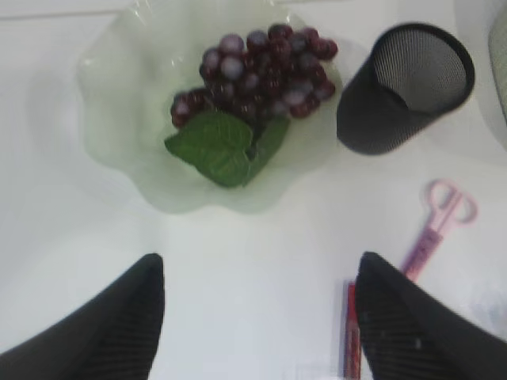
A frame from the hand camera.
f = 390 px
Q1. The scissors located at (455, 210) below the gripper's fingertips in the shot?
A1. No.

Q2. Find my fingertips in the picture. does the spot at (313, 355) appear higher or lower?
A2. The spot at (313, 355) is lower in the picture.

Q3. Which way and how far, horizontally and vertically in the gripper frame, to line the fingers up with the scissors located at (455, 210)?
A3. Shift 189 mm right and 92 mm down.

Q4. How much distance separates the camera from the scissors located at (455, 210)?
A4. It's about 376 mm away.

